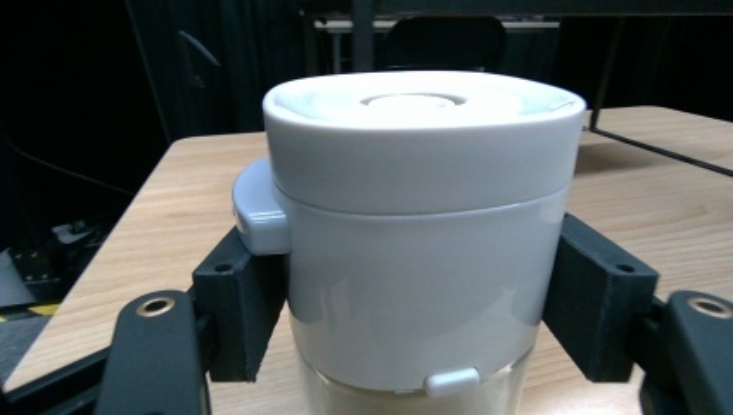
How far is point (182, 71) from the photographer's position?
4.382ft

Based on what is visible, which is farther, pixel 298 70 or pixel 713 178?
pixel 298 70

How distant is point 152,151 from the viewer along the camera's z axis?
1.250m

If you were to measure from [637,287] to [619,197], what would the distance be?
0.388 m

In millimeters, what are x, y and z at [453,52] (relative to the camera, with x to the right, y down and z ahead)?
(284, -507, 1221)

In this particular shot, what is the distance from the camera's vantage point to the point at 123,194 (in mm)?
1273

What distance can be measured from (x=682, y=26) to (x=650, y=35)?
0.085 meters

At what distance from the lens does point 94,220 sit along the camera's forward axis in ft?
4.193

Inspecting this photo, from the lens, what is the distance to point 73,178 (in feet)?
3.942

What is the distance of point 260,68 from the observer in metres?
1.928

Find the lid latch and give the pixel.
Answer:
(260, 217)

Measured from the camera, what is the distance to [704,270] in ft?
0.920

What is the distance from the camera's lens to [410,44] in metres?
1.235

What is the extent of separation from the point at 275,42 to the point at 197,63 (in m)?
0.605

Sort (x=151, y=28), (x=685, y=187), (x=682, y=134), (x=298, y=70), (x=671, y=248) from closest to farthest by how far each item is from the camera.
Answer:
(x=671, y=248), (x=685, y=187), (x=682, y=134), (x=151, y=28), (x=298, y=70)

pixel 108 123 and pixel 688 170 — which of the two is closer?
pixel 688 170

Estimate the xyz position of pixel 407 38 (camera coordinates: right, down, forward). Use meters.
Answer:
(0.132, -0.556, 1.230)

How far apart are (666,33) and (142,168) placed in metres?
1.838
